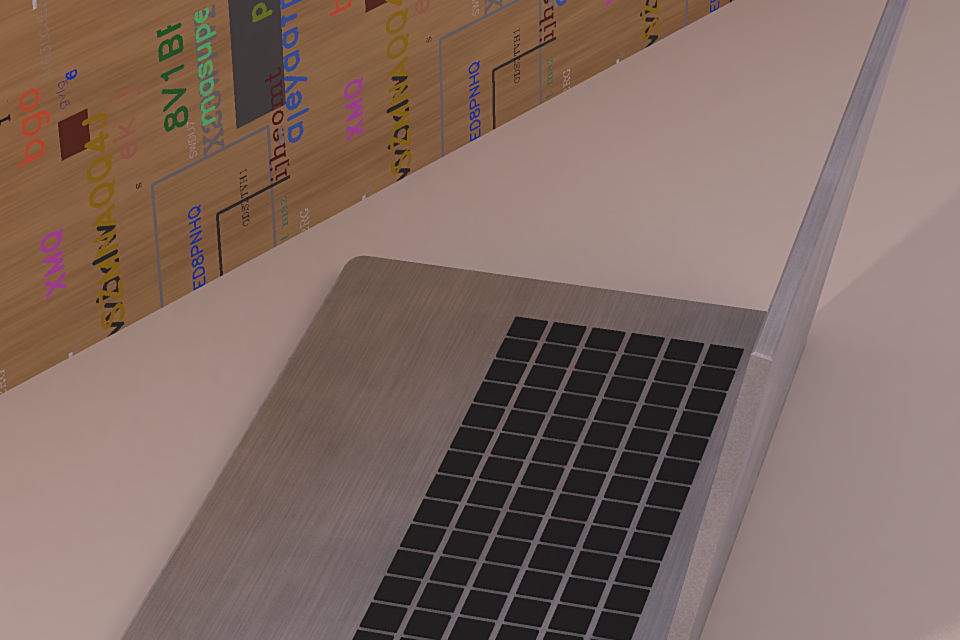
[request] is the laptop at [505, 450] further away than 200 centimetres from cam
Return a boolean.
[reply] false
[request] Depth of the surface at [561, 341] from the viewer? (in cm) Just the number.
[reply] 150
[request] Work out how far the surface at [362, 603] is from the camera's viewpoint. (in cm) Just the number.
[reply] 134
